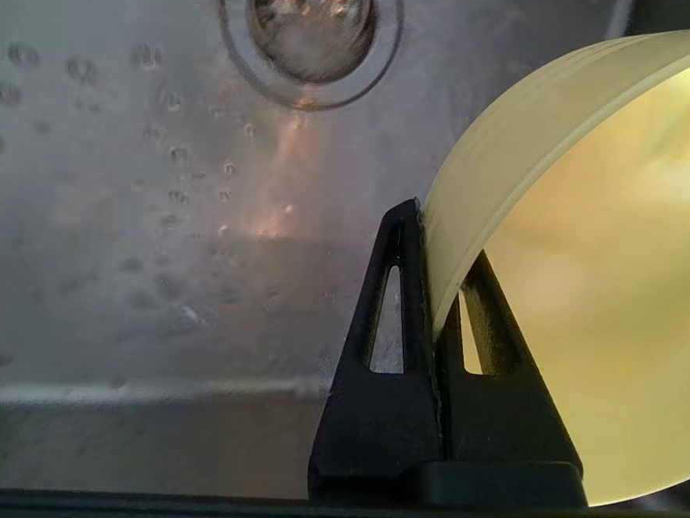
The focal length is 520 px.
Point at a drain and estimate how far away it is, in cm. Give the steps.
Pixel: (310, 16)
Edge pixels: (223, 30), (399, 30)
Span in pixels = 399 - 223 = 176 px
Real span ≈ 12.0 cm
Distance = focal length * real span / span in pixels = 520 * 12.0 / 176 = 35.5 cm
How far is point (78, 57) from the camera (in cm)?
30.4
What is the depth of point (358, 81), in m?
0.36
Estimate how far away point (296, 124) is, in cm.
35.8
